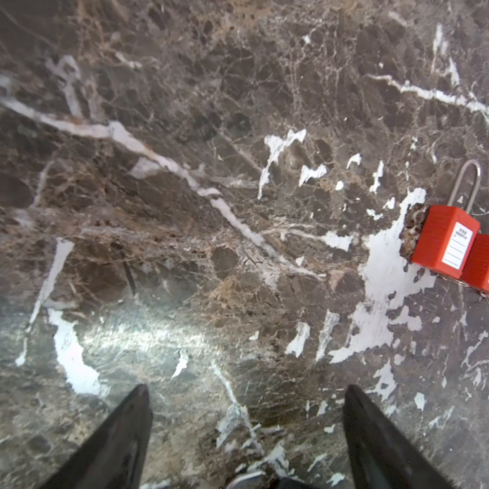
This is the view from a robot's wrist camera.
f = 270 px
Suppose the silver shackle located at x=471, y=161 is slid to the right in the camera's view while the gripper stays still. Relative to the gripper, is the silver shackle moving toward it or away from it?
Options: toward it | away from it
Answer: away from it
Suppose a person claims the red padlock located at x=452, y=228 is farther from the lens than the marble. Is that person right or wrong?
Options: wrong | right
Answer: right
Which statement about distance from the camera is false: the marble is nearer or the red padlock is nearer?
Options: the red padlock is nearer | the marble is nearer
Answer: the red padlock is nearer
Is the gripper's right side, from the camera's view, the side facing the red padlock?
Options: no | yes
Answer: yes
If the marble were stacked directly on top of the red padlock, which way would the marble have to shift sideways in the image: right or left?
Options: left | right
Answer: right
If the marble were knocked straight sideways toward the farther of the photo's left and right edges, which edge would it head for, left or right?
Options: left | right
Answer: right
